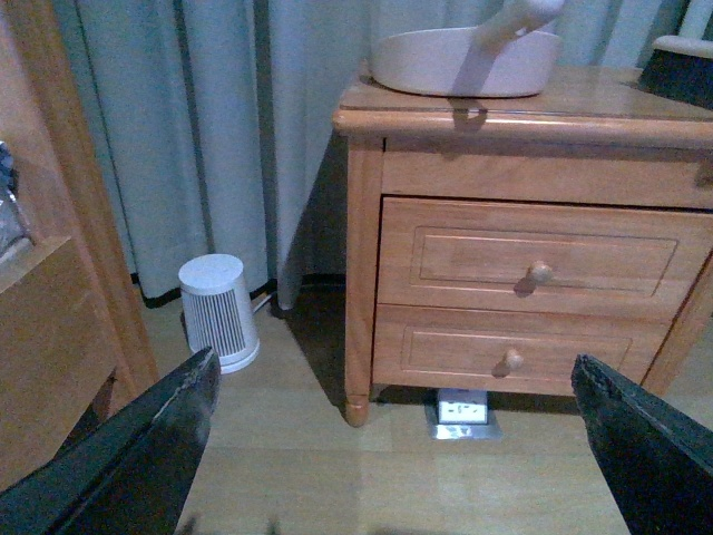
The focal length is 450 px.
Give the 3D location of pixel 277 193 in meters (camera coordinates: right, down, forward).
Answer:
(-0.141, -0.146, 0.807)

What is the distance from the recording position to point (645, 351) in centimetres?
56.9

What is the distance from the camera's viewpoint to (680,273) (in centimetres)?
50.4

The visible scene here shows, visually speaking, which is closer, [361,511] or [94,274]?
[94,274]

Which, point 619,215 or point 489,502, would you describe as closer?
point 619,215

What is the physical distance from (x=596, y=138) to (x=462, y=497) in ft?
1.608

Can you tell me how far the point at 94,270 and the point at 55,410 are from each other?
5.69 inches

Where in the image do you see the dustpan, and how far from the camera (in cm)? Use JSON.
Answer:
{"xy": [446, 62], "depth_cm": 45.3}

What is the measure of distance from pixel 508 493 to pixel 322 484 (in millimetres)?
263

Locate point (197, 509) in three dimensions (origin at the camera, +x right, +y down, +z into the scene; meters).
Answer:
(-0.214, 0.320, 0.598)

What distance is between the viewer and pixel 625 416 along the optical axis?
83mm

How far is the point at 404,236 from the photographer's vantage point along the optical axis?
512 mm

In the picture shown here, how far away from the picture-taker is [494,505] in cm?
60.9

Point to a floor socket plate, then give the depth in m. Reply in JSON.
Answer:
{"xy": [462, 410], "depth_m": 0.709}

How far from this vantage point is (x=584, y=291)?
0.530 meters

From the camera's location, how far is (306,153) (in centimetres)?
82.6

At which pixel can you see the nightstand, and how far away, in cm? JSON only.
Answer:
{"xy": [523, 258], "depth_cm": 51.3}

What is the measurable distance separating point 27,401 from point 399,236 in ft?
1.284

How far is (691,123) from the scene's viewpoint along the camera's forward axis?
16.33 inches

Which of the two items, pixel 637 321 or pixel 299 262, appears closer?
pixel 637 321
